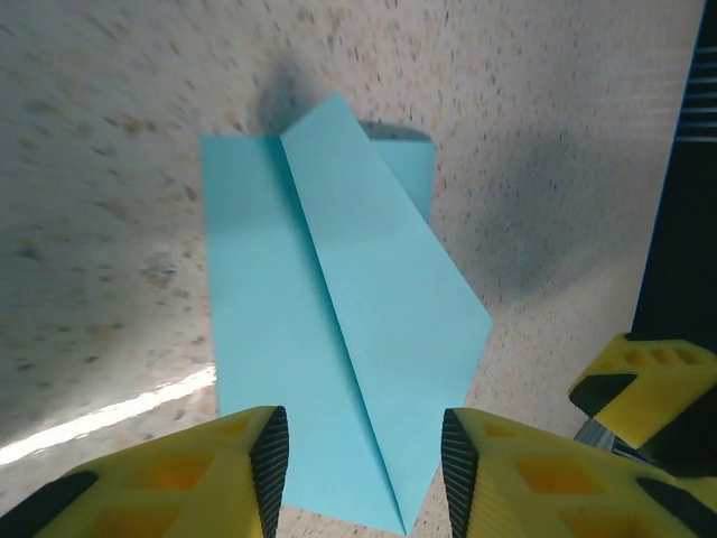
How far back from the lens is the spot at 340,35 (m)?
About 0.128 m
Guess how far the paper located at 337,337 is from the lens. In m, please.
About 0.158 m
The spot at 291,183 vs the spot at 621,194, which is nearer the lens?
The spot at 291,183
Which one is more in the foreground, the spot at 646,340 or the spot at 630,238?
The spot at 646,340
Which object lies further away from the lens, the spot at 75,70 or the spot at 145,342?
The spot at 145,342
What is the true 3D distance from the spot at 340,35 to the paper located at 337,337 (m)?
About 0.099 m
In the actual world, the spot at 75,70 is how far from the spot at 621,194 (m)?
About 0.452 m
